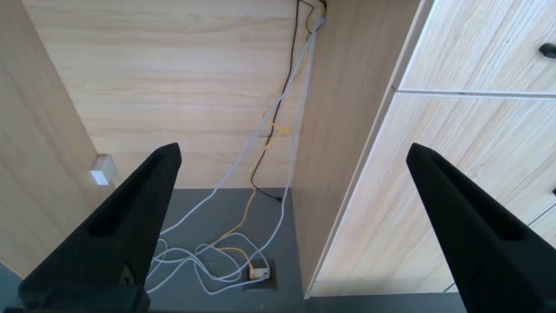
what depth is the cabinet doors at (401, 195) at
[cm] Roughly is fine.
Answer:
57 centimetres.
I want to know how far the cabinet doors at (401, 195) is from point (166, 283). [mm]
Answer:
839 millimetres.
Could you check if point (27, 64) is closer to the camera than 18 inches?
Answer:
Nope.
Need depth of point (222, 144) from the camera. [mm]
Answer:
1115 millimetres.
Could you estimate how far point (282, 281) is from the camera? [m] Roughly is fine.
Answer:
1.04 metres.
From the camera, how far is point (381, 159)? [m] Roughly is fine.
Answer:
0.50 metres.
